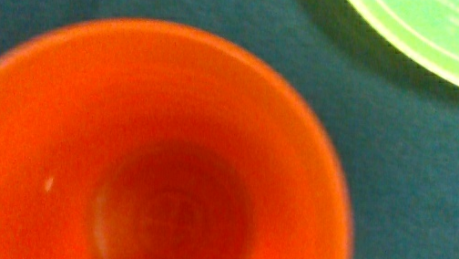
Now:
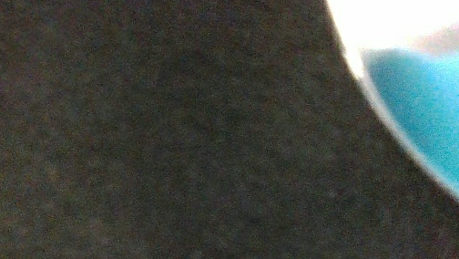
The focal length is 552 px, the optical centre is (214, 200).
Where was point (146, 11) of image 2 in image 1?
out of view
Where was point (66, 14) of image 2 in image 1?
out of view
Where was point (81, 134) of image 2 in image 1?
out of view
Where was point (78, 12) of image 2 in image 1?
out of view
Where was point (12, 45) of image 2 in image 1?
out of view
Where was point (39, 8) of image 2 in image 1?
out of view
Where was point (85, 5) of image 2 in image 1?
out of view
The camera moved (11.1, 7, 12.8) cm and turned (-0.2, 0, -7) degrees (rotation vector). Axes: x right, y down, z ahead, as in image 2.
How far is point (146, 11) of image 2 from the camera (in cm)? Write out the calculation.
Match in image 1: out of view, so can't triangulate
Depth ~ 5.0 cm
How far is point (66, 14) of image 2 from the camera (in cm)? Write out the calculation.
Match in image 1: out of view, so can't triangulate
Depth ~ 5.0 cm
